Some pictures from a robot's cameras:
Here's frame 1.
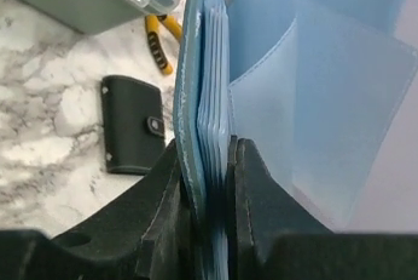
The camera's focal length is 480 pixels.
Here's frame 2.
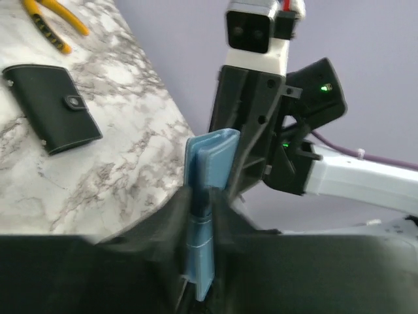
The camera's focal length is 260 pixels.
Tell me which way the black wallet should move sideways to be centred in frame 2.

right

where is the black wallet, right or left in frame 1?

left

